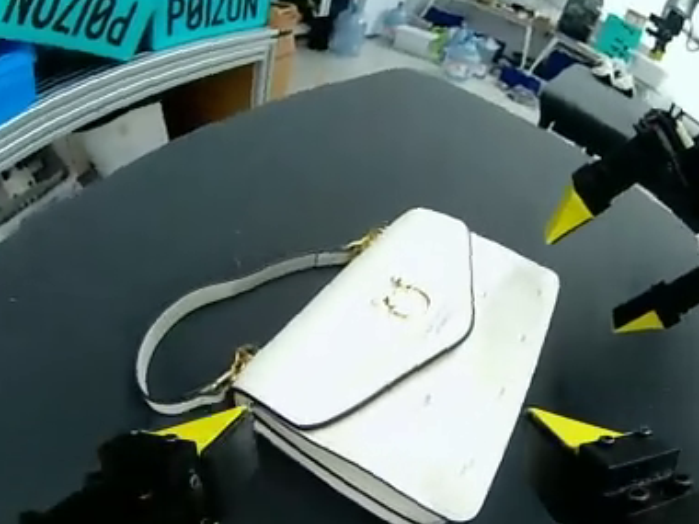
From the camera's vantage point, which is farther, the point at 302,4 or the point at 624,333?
the point at 302,4

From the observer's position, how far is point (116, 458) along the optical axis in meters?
0.065

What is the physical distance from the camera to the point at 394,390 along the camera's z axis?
19.0 cm

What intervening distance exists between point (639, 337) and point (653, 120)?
0.261m

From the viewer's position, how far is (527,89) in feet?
11.035

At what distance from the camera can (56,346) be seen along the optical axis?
0.220m

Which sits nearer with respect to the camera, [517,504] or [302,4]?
[517,504]

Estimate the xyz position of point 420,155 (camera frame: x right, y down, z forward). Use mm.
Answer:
(88, -136, 477)

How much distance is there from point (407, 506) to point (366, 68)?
338.2 cm

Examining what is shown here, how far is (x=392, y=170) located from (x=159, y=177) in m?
0.260

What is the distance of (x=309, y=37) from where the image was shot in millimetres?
3270

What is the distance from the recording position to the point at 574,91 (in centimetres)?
101.9

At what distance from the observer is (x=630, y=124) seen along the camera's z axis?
956mm

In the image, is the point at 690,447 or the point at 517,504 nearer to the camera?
the point at 517,504

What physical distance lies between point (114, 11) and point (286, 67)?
604 millimetres

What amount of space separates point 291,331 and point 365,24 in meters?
3.666

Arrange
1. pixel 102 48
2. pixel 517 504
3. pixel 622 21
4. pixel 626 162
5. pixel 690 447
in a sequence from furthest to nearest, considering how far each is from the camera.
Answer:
pixel 622 21
pixel 102 48
pixel 690 447
pixel 517 504
pixel 626 162

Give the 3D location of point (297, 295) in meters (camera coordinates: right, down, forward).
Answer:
(-0.040, 0.025, 0.291)

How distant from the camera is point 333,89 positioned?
59.6 centimetres

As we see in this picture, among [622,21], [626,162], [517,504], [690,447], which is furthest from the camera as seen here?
[622,21]

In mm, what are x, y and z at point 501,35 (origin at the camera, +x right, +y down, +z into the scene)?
(1640, -2599, 3633)

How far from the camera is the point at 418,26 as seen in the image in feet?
12.135

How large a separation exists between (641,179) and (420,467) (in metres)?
0.198
